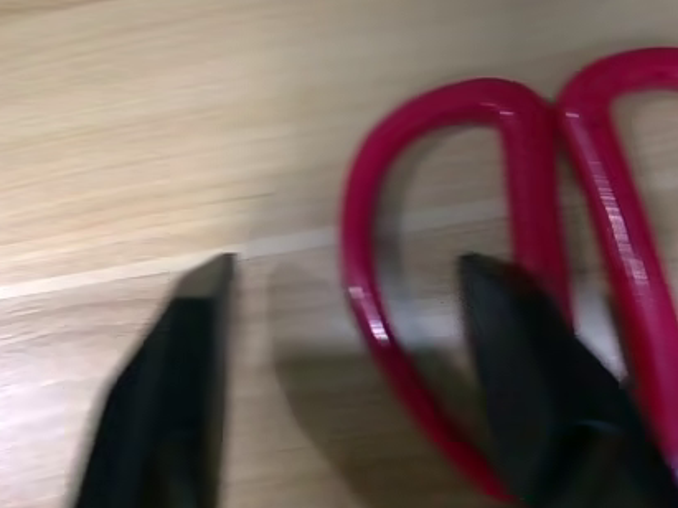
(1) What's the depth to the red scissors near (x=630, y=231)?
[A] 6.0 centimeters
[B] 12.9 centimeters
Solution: [B] 12.9 centimeters
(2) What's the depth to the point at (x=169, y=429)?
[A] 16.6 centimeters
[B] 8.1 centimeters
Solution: [B] 8.1 centimeters
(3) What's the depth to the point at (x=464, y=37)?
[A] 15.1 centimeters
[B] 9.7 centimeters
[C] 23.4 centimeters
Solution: [A] 15.1 centimeters
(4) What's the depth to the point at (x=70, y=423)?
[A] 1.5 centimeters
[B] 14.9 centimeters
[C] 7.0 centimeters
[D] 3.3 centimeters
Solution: [B] 14.9 centimeters
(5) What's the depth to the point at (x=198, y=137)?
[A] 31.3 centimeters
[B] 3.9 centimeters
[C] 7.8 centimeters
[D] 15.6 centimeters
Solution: [D] 15.6 centimeters
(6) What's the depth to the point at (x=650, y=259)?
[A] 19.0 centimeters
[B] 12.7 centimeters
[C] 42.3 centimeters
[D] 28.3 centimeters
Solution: [B] 12.7 centimeters
